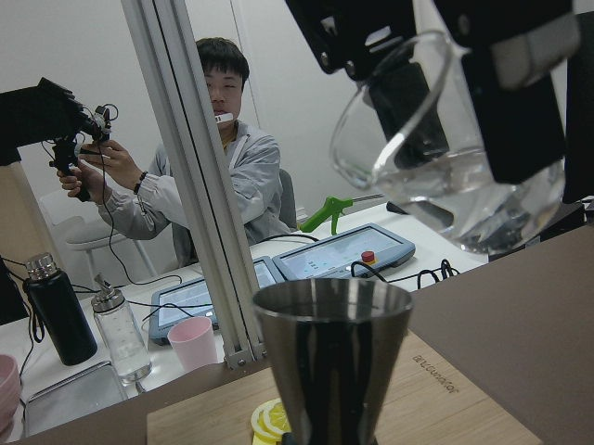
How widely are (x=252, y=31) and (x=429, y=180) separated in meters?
2.386

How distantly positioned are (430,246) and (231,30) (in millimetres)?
1796

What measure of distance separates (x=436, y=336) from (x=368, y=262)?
0.396 meters

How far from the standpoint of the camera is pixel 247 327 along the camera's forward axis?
55.0 cm

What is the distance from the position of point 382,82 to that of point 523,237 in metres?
0.108

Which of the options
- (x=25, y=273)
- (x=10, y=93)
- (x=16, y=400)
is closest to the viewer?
(x=16, y=400)

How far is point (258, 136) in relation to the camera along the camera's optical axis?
1.302m

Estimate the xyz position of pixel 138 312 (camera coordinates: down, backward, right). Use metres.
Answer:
(0.208, -1.018, -0.374)

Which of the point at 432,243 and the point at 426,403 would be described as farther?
the point at 432,243

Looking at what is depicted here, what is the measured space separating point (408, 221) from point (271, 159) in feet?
1.433

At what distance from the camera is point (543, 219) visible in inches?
8.57

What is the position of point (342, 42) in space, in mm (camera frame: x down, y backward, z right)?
(-101, -239, 25)

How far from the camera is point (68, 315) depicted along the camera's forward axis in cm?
83.7

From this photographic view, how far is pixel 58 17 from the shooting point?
6.647ft

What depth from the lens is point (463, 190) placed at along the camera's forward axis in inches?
7.84

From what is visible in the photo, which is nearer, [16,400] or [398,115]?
[398,115]

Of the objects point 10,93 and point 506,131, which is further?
point 10,93

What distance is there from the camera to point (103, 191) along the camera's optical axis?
111.7 centimetres

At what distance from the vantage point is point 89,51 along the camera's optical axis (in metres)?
2.109

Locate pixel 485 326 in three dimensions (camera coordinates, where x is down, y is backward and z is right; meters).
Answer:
(0.129, -0.545, 0.238)

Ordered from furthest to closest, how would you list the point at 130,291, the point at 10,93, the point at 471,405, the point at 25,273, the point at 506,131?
1. the point at 130,291
2. the point at 25,273
3. the point at 10,93
4. the point at 471,405
5. the point at 506,131

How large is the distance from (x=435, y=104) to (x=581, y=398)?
14.98 inches

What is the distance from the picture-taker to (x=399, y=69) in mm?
210
